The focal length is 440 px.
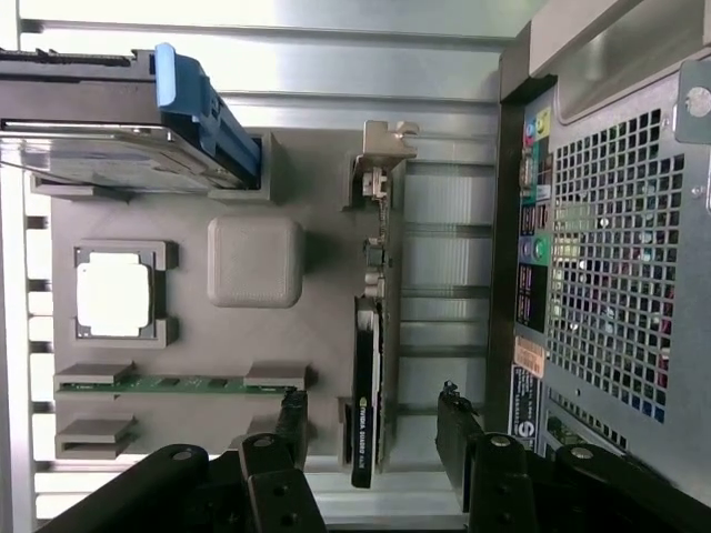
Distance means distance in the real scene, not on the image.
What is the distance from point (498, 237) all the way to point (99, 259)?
0.786 feet

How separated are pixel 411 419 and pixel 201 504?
0.22 metres

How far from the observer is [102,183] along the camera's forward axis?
0.23m

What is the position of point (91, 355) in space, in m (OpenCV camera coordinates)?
(-0.164, 0.053, 0.271)

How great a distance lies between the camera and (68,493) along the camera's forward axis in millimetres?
287

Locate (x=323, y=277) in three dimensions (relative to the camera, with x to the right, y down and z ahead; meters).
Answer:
(-0.019, 0.004, 0.278)

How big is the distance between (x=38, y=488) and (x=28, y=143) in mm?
259

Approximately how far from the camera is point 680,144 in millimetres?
143

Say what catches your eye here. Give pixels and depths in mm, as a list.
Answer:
- open computer case (612, 279): 179 mm
- hard drive (112, 156): 156 mm
- gpu (367, 366): 206 mm

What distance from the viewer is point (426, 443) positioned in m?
0.29

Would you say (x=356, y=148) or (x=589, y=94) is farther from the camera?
(x=356, y=148)

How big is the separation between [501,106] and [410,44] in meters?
0.07

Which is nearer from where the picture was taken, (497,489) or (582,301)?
(497,489)

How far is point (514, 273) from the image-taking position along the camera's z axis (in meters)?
0.27

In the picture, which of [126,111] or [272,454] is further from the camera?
[126,111]

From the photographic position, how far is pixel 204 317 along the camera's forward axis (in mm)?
275

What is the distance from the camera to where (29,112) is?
0.12 m

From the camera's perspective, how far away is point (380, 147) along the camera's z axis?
155 millimetres
